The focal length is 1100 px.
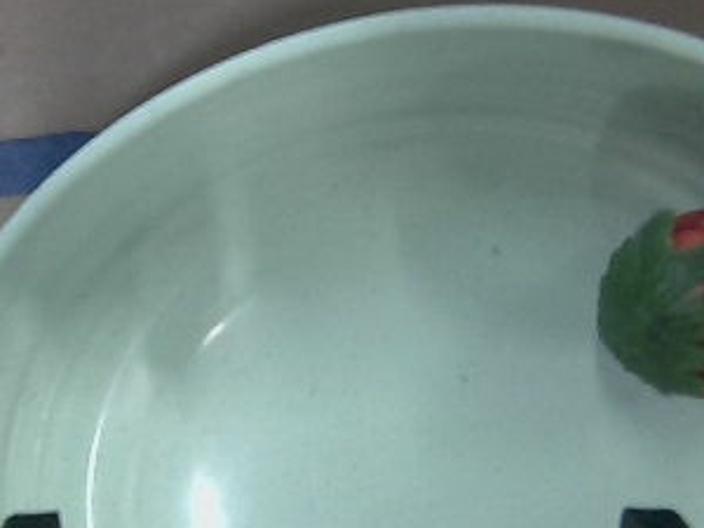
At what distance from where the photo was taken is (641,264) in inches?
6.97

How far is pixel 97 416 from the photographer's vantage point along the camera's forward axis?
7.70 inches

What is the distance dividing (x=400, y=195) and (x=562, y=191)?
0.027m

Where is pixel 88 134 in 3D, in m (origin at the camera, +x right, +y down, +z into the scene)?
(-0.046, -0.022, 0.187)

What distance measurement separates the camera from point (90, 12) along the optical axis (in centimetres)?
18.2

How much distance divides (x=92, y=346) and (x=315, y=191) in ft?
0.157

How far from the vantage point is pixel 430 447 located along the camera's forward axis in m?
0.202

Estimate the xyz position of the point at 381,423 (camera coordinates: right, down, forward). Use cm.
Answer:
(0.5, 2.9, 20.1)

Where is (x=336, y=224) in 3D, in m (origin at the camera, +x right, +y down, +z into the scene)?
(-0.003, -0.007, 0.190)

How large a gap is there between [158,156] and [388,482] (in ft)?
0.250

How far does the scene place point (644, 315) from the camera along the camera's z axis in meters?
0.177

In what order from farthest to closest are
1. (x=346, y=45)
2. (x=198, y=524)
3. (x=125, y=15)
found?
(x=198, y=524) → (x=125, y=15) → (x=346, y=45)

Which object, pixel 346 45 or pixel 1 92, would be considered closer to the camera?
pixel 346 45

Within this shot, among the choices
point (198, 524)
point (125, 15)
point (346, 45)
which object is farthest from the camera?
point (198, 524)

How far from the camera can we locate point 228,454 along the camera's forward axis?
0.200 meters

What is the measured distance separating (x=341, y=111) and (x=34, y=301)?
0.059 metres

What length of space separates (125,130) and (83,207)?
0.62 inches

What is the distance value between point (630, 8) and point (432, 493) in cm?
9.2

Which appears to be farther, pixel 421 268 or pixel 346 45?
pixel 421 268

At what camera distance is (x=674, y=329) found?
174 millimetres

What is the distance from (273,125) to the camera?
174 millimetres

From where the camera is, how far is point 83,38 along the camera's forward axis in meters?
0.183

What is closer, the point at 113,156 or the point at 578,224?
the point at 113,156
